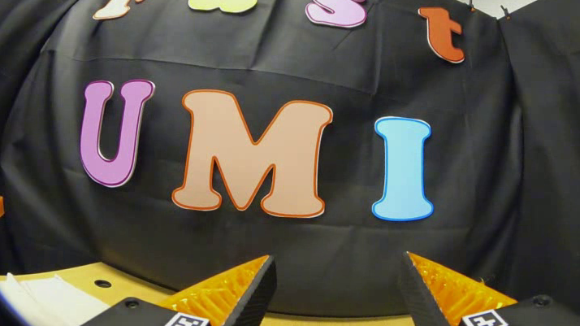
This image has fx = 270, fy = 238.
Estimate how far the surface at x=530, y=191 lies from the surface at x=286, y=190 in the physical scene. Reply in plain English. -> Approximately 76.8 centimetres.
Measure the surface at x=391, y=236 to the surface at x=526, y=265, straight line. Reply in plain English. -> Estimated: 52.3 centimetres.
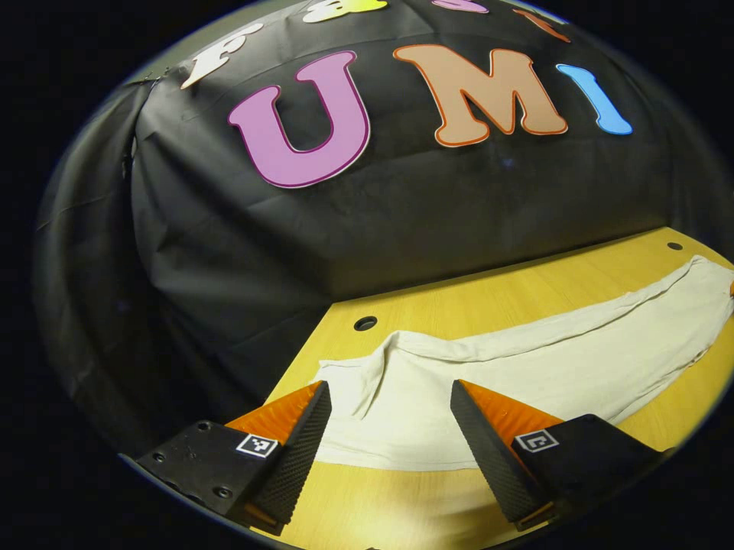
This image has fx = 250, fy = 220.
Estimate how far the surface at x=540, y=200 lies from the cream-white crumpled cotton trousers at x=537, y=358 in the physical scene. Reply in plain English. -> Approximately 35.3 centimetres.
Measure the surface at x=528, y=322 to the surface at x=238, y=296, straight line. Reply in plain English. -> Estimated: 64.7 centimetres.
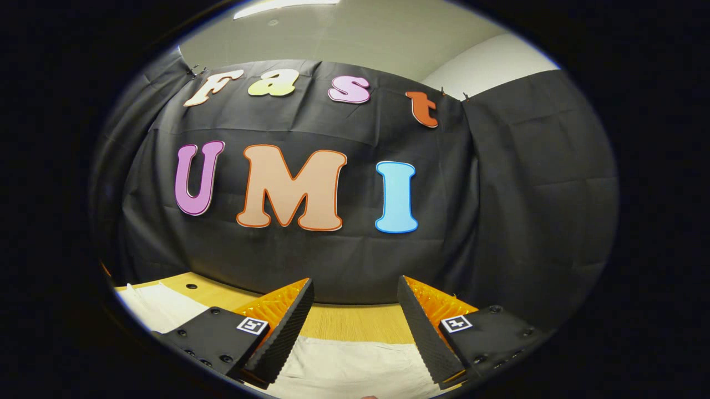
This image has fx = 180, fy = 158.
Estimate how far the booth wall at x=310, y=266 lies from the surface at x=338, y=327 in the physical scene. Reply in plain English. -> Approximately 25.0 centimetres.
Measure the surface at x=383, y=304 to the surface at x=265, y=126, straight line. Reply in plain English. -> Estimated: 91.0 centimetres.
